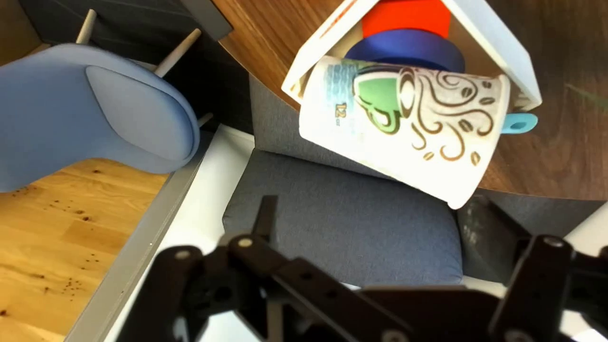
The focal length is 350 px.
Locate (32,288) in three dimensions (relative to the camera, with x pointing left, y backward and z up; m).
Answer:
(1.138, -1.450, -0.482)

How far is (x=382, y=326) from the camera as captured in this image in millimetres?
71

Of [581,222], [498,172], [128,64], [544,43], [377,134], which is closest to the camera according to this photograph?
[377,134]

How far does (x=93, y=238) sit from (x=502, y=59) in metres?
1.797

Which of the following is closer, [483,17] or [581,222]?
[483,17]

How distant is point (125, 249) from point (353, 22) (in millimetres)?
1626

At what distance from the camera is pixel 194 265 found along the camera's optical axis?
0.102 meters

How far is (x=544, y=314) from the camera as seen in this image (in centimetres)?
7.6

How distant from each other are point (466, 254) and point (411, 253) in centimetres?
22.4

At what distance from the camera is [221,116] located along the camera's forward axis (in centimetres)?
191.8

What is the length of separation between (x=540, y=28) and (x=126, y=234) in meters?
1.735

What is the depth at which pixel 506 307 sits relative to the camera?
77mm

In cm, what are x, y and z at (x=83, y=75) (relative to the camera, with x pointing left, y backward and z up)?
(93.1, -145.5, 40.4)

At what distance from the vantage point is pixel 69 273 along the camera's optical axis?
58.74 inches

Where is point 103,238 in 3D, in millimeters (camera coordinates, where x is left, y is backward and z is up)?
(927, -1595, -303)

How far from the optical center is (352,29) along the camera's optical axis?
0.272 metres

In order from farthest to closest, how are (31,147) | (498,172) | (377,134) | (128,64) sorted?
(31,147), (128,64), (498,172), (377,134)

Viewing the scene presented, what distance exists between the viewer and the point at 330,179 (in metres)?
1.389

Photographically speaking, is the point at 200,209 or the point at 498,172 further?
the point at 200,209

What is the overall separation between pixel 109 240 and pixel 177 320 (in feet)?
5.791

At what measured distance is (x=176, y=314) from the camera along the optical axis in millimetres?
83

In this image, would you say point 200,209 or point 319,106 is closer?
point 319,106

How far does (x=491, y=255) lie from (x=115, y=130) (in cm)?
185.8
